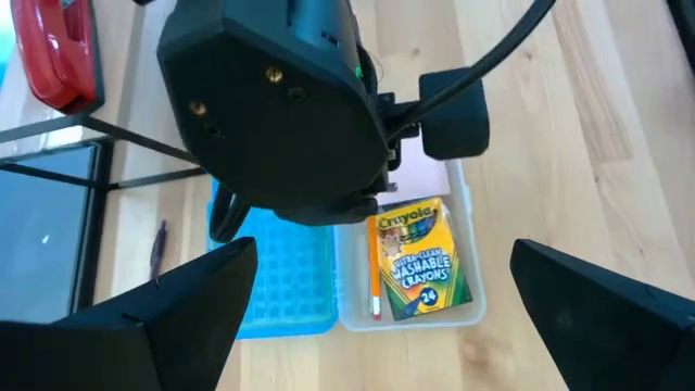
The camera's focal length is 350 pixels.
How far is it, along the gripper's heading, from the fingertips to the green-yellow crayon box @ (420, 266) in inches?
About 7.1 inches
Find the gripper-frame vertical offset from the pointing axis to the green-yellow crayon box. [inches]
Down by 4.3 inches
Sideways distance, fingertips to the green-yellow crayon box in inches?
Right by 2.1 inches
